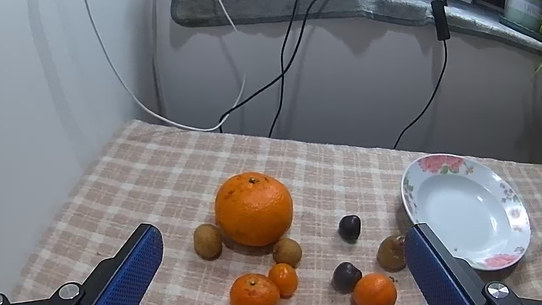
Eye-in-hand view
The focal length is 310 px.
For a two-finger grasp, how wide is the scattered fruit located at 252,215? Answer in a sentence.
The real width of the scattered fruit located at 252,215 is roughly 7.1 cm.
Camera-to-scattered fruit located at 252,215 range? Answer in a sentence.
From the lens, the scattered fruit located at 252,215 is about 25.4 cm away.
